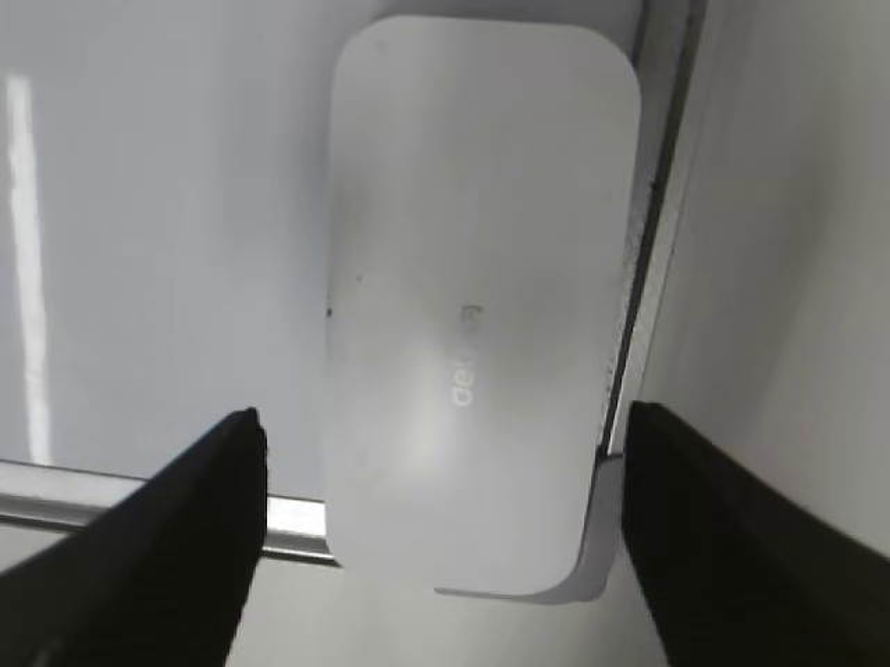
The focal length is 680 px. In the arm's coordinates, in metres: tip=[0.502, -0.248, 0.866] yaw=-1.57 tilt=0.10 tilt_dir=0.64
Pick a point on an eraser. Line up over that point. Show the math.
Eraser: at (480, 292)
Going straight down, the gripper lands at: (449, 358)
Offset right in the picture ≈ 0.007 m
Offset up in the picture ≈ 0.016 m
Picture right, in the arm's axes = (cos(yaw), sin(yaw)) = (cos(-1.57), sin(-1.57)) = (0.001, -1.000)
Picture up, in the arm's axes = (-sin(yaw), cos(yaw)) = (1.000, 0.001)
Move = offset right × picture right + offset up × picture up = 0.007 × (0.001, -1.000) + 0.016 × (1.000, 0.001) = (0.016, -0.007) m
Goal = tip + move = (0.502, -0.248) + (0.016, -0.007) = (0.518, -0.255) m
Length of the move = √(0.016² + (-0.007)²) = 0.017 m
Lined up to begin with (within 0.02 m)? 0.017 < 0.02, so yes
